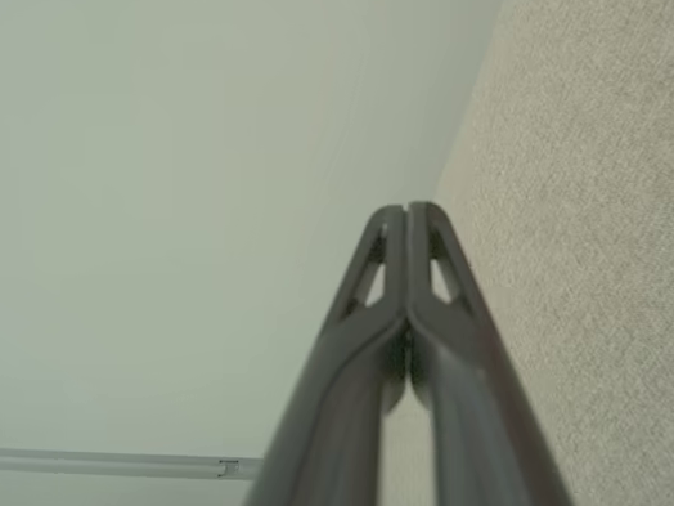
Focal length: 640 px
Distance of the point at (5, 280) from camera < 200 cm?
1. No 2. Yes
2. Yes
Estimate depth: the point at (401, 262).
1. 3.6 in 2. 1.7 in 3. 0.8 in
1. 3.6 in
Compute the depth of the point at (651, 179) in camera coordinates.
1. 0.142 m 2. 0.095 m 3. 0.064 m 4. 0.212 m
4. 0.212 m
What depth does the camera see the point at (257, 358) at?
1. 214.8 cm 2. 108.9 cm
2. 108.9 cm
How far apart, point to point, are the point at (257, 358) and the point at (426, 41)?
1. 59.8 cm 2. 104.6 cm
1. 59.8 cm
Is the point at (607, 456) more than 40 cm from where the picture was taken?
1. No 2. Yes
1. No
